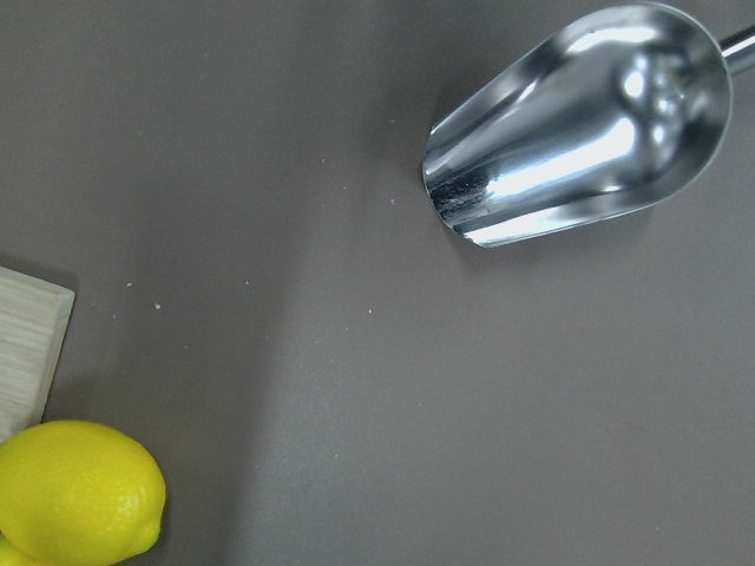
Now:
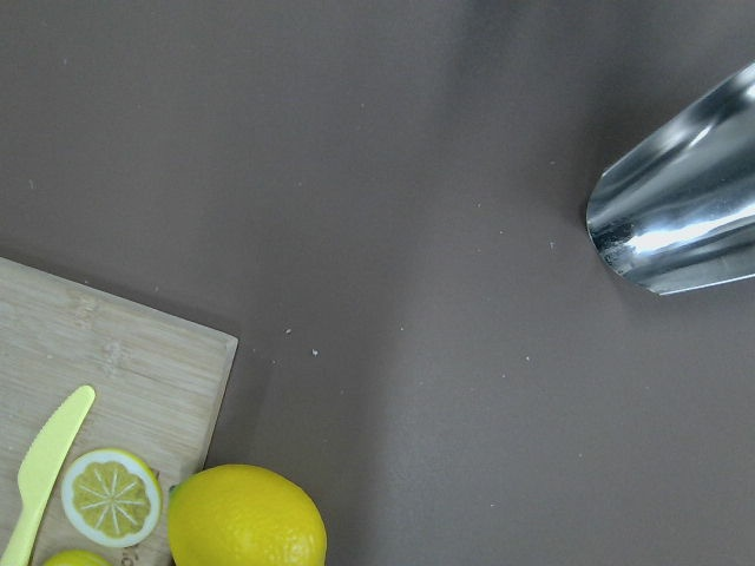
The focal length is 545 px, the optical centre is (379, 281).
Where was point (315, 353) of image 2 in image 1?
[157, 307]
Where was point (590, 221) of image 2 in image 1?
[427, 175]
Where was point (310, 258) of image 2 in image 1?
[151, 209]
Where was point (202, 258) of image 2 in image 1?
[35, 208]
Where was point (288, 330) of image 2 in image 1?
[129, 284]
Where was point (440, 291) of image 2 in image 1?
[284, 245]
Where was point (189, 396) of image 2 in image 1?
[18, 351]
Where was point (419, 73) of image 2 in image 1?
[261, 24]
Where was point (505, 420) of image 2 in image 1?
[348, 371]
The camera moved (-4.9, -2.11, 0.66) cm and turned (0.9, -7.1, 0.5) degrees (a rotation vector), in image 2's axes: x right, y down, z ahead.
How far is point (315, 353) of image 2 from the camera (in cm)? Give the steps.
Same point in image 1: (157, 307)
Lens distortion: small
With the camera's turn undone = (157, 307) rotated by (-0.9, 7.1, -0.5) degrees = (232, 316)
Disparity in x = 232 − 315 = -83 px
Pixels from centre = 232 − 379 = -147 px
Depth = (focal length × move right − pixels from centre × move ahead) / disparity = (545 × (-4.9) − (-147) × 0.66) / (-83) = (-2670.5 − (-97.02)) / (-83) = -2573.48 / (-83) = 31.0 cm
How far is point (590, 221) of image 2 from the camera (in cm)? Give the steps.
Same point in image 1: (427, 175)
Lens distortion: small
With the camera's turn undone = (427, 175) rotated by (-0.9, 7.1, -0.5) degrees = (495, 181)
Disparity in x = 495 − 590 = -95 px
Pixels from centre = 495 − 379 = 116 px
Depth = (focal length × move right − pixels from centre × move ahead) / disparity = (545 × (-4.9) − 116 × 0.66) / (-95) = (-2670.5 − 76.56) / (-95) = -2747.06 / (-95) = 28.9 cm
